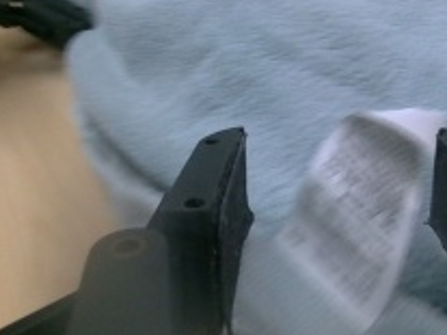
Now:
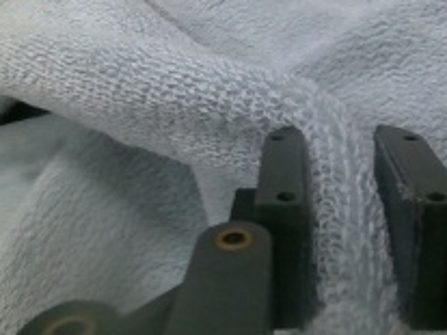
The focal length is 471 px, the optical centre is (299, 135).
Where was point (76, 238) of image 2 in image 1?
hidden
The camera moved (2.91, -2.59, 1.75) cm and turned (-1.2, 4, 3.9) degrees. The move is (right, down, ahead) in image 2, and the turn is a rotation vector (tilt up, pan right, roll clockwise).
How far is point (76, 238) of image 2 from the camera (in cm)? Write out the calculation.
Match in image 1: hidden, so can't triangulate
Estimated depth: about 17.2 cm
